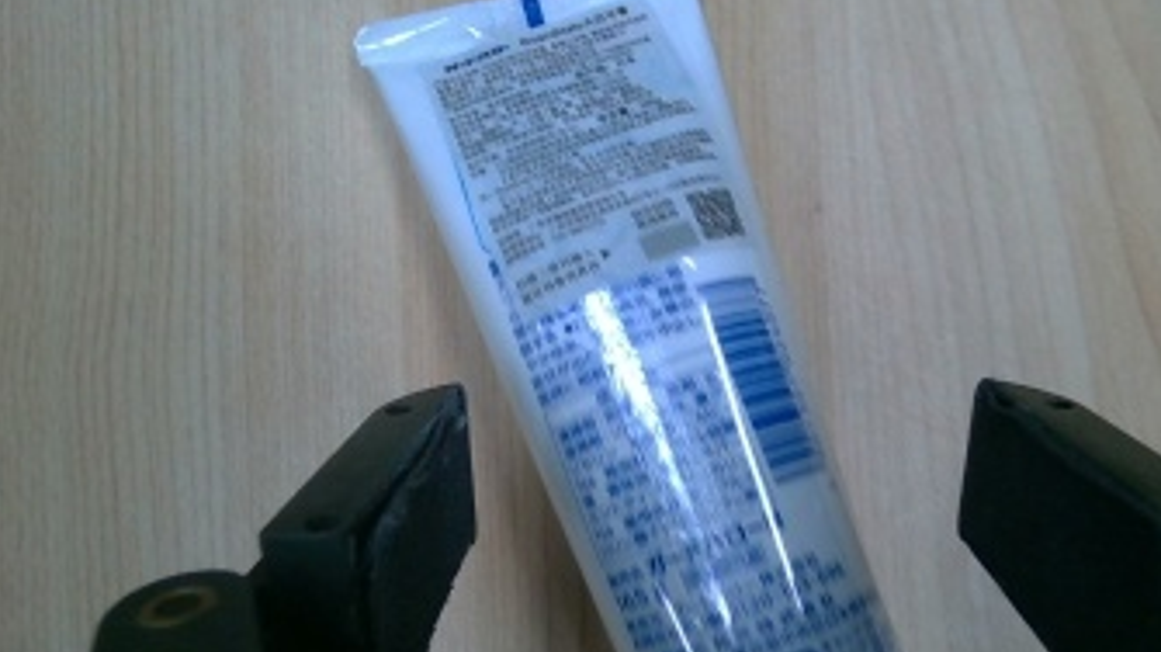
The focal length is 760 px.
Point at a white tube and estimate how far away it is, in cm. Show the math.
Pixel: (649, 390)
Edge pixels: (531, 445), (796, 363)
Apparent size = sqrt((796 - 531)^2 + (445 - 363)^2) = 277 px
Actual size ≈ 4.1 cm
Distance from the camera = focal length * actual size / apparent size = 760 * 4.1 / 277 = 11.2 cm
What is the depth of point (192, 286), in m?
0.132
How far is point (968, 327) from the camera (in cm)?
14.5
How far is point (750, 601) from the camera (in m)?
0.101
